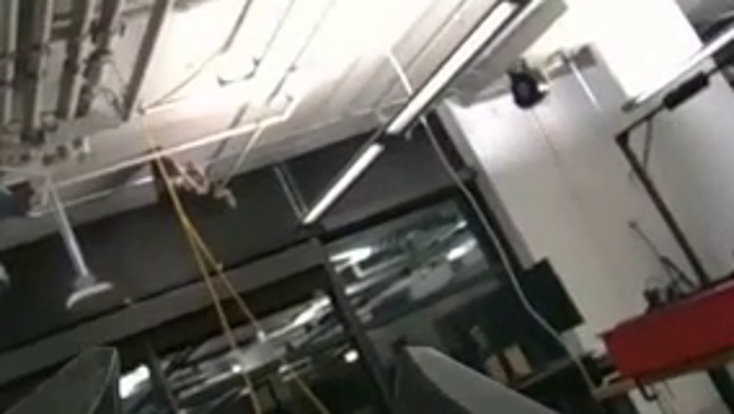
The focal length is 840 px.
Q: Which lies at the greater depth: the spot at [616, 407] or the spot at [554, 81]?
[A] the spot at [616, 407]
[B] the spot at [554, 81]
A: [B]
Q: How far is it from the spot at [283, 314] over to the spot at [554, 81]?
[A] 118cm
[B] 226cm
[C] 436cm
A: [B]
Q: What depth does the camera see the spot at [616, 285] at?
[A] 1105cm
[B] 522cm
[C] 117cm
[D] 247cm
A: [B]
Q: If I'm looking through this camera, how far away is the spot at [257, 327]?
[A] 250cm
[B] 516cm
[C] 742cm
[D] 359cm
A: [B]
